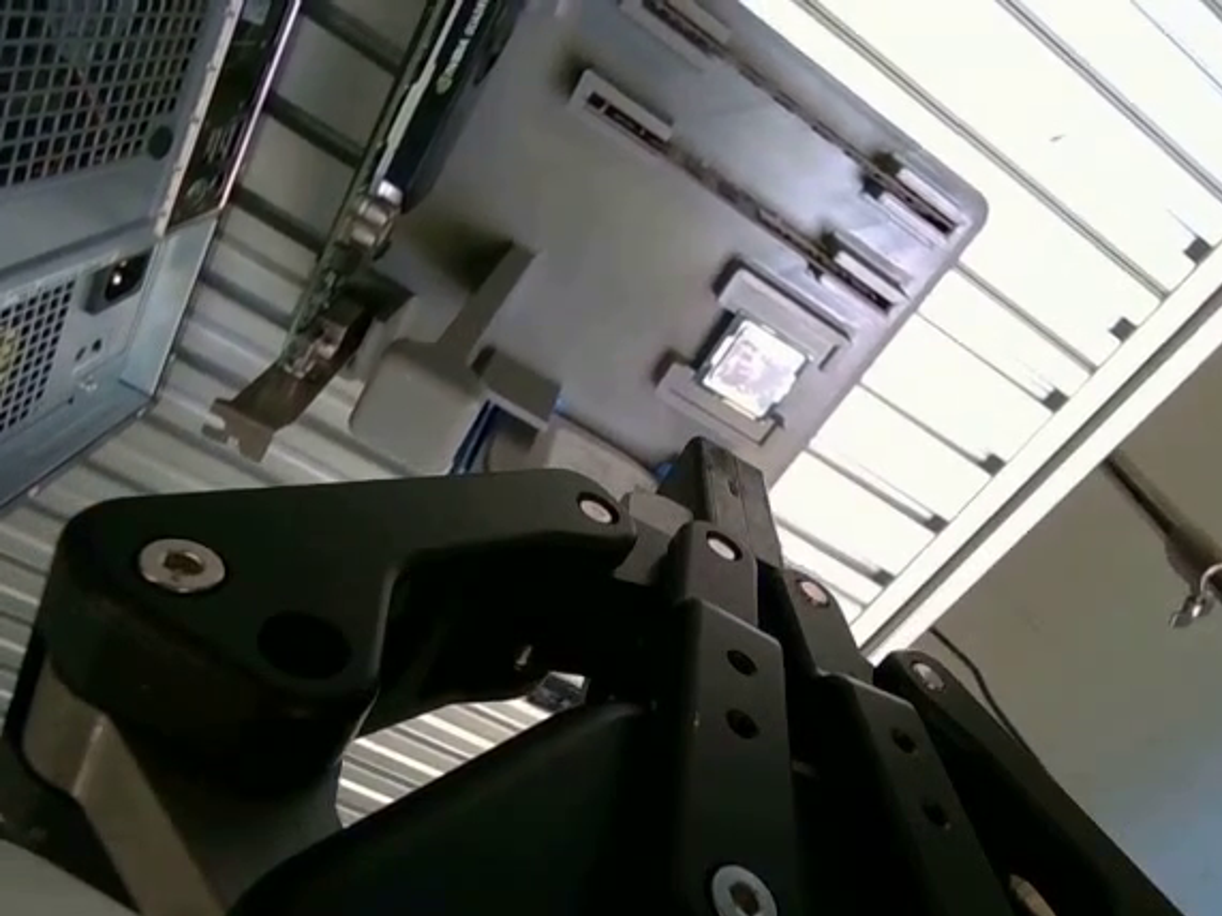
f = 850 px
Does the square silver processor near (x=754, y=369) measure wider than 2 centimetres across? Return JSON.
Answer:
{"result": true}
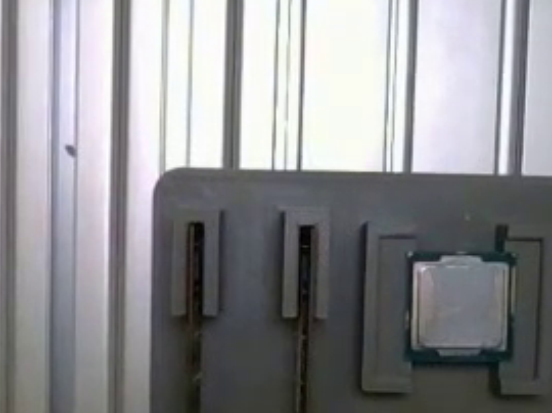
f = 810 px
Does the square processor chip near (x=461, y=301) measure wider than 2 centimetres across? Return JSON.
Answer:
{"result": true}
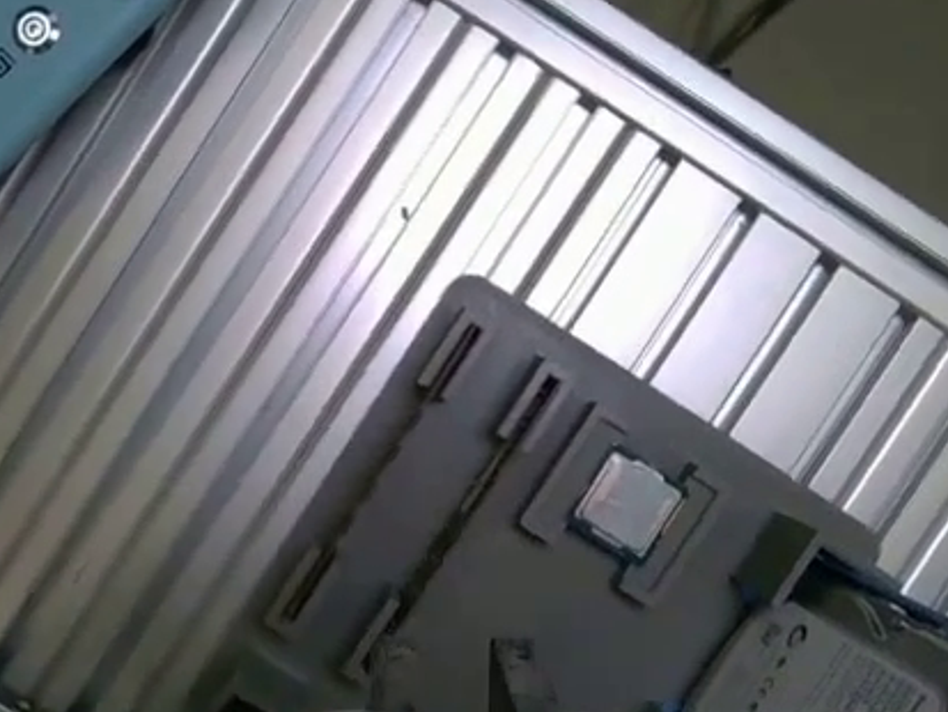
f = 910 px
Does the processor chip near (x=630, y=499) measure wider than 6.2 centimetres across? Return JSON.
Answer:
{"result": false}
